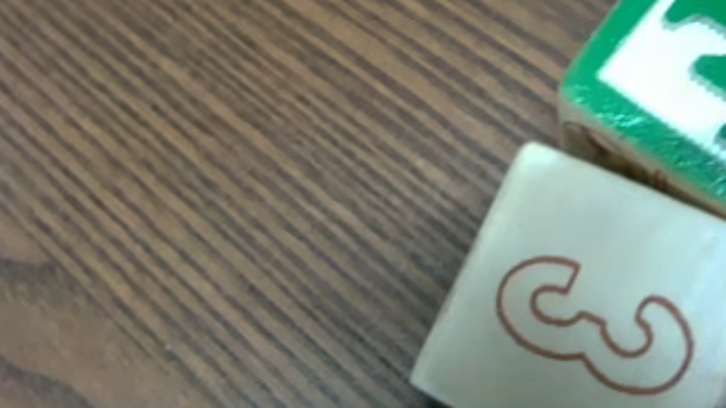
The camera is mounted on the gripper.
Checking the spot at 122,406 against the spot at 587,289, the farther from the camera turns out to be the spot at 122,406.
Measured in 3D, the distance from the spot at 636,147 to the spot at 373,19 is 58 millimetres.
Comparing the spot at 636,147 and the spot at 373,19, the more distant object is the spot at 373,19.
